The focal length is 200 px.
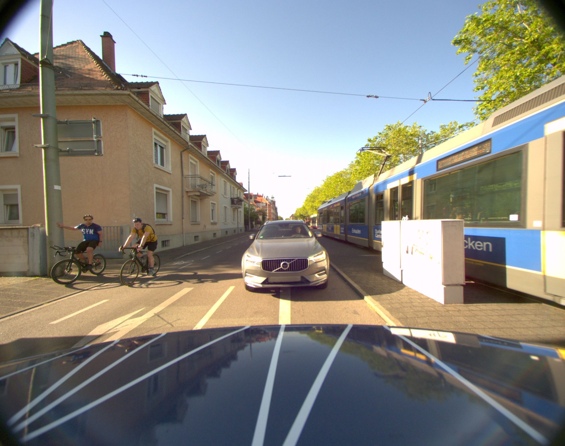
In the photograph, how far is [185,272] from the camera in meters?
7.29

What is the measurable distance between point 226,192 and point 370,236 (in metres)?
20.5

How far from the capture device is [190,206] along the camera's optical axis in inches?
598

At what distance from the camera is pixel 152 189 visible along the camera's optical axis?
10915 mm

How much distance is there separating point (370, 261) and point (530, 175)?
5.01m

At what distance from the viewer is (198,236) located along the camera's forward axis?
16508 millimetres

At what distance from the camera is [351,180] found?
41.3 meters

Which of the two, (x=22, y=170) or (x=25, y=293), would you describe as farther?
(x=22, y=170)

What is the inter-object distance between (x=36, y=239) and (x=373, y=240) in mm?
11055

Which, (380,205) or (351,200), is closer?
(380,205)

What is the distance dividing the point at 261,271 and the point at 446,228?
3.27 m

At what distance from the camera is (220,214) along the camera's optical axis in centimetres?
2228

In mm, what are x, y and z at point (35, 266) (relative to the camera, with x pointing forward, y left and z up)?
(5787, 7248, -1193)

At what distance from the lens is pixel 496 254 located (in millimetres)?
3342

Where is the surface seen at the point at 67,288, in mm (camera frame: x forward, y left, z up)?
(5373, 5857, -1725)

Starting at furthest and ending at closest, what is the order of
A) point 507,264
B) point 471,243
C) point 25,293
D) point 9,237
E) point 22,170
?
point 22,170 > point 9,237 > point 25,293 > point 471,243 > point 507,264

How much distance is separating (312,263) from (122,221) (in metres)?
9.72

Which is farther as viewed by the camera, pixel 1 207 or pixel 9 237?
pixel 1 207

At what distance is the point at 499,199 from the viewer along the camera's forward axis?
3291 mm

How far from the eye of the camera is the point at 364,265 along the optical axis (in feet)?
22.8

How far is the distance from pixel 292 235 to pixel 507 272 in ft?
17.4

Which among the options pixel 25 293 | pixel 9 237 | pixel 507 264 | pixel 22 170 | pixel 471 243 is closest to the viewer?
pixel 507 264

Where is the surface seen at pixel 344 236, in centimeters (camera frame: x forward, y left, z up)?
(1212, -372, -71)
